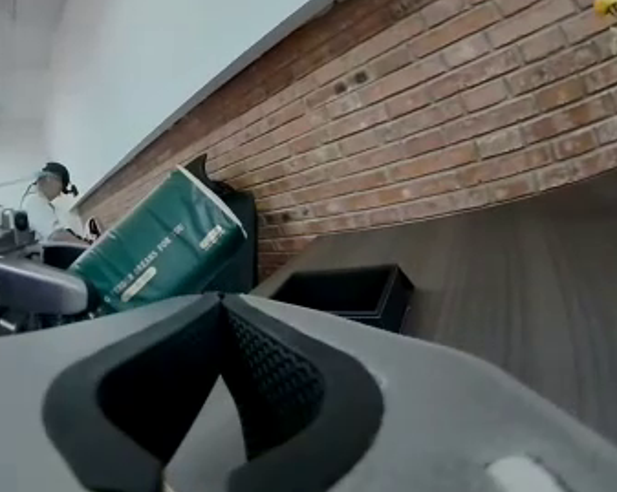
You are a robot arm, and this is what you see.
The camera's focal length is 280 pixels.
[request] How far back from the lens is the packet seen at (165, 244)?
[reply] 17.1 centimeters
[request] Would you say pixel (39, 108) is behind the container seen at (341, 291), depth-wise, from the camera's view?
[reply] yep
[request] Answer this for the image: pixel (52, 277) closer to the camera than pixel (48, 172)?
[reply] yep
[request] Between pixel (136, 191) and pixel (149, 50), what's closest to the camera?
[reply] pixel (149, 50)
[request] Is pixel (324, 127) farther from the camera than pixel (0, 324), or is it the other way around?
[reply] pixel (324, 127)
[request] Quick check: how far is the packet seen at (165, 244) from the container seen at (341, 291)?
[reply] 39.8 centimeters
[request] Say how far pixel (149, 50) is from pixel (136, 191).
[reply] 115.0 centimeters
